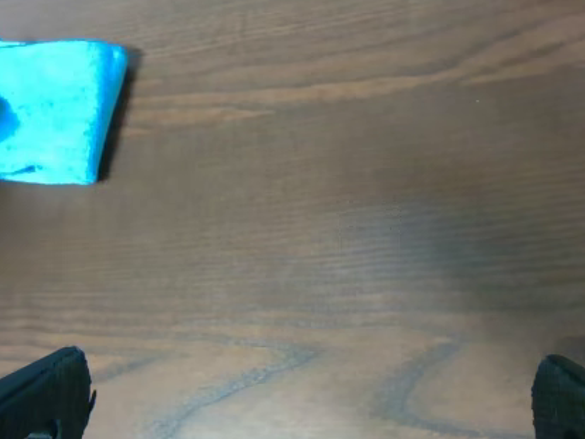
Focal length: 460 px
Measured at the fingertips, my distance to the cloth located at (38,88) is thirty-seven centimetres.
